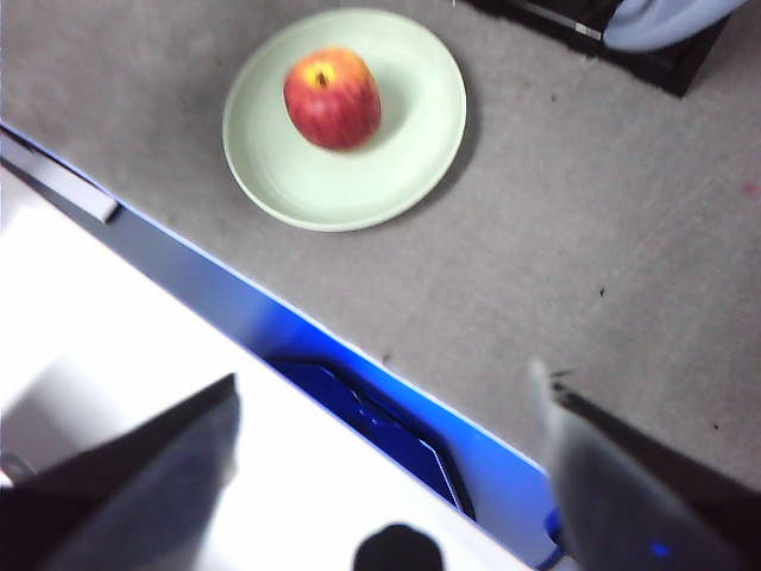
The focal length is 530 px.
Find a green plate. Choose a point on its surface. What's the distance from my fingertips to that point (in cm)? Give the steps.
Where the fingertips would meet: at (389, 387), depth ≈ 13.4 cm
Green plate: at (313, 187), depth ≈ 43.7 cm
Forward = object depth − fingertip depth = 43.7 − 13.4 = 30.3 cm
Right of the fingertips ≈ -6.2 cm
Down from the fingertips ≈ -10.5 cm
Distance = √(forward² + right² + down²) = √(30.3² + (-6.2)² + (-10.5)²) = 32.7 cm
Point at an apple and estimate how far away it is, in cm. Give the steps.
Pixel: (331, 95)
Edges: (293, 120), (374, 80)
Span in pixels = √((374 − 293)² + (120 − 80)²) = 90 px
Actual span ≈ 6.7 cm
Depth = focal length × actual span / span in pixels = 530 × 6.7 / 90 = 39.5 cm
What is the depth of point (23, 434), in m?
0.413
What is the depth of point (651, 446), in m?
0.096
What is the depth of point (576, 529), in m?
0.107
